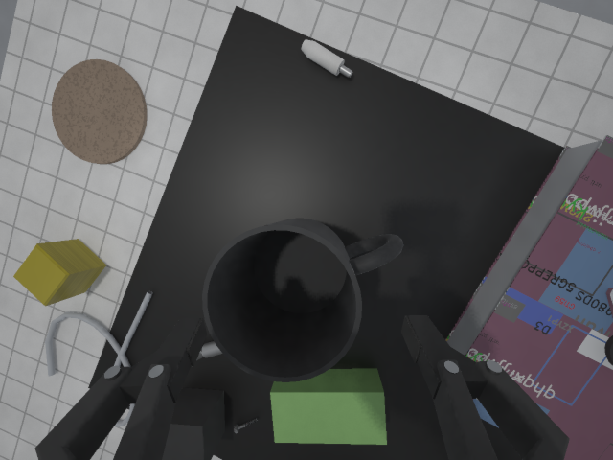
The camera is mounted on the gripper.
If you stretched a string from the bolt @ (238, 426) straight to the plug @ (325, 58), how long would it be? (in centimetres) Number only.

33.9

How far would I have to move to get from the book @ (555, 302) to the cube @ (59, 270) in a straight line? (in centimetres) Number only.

38.8

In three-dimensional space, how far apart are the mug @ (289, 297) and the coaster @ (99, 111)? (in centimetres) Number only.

24.5

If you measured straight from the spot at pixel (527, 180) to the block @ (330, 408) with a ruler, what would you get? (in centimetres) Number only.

24.5

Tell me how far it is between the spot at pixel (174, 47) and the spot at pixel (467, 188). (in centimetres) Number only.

28.3

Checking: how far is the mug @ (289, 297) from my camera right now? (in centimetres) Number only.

23.0

